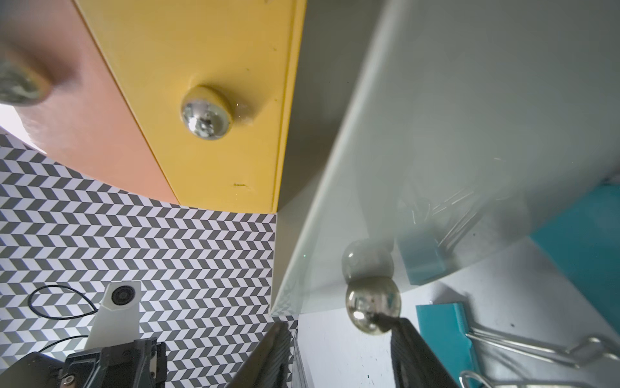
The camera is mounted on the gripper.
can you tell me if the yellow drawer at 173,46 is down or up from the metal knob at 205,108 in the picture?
up

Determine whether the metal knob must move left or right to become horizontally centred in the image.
right

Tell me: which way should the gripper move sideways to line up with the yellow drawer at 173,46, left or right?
left

